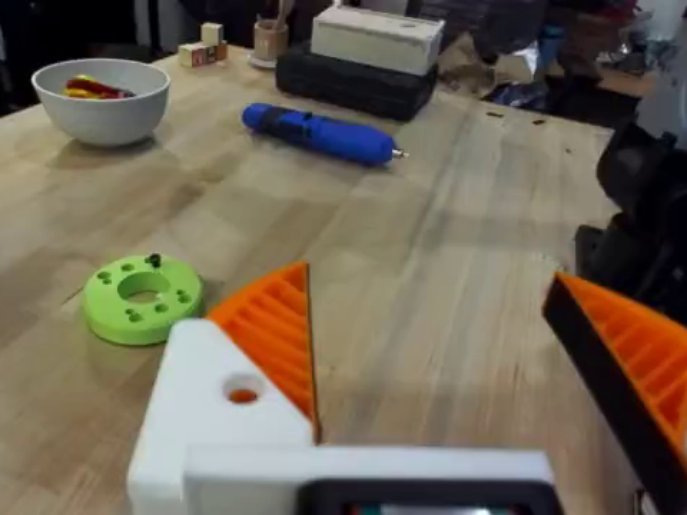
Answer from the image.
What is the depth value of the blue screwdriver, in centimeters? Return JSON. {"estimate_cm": 64.9}
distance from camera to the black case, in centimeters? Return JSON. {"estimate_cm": 78.7}
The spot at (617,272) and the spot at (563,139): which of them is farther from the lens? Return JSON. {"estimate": "spot at (563,139)"}
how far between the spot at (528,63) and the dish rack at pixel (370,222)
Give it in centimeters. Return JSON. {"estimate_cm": null}
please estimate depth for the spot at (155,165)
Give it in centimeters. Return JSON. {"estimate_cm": 59.1}
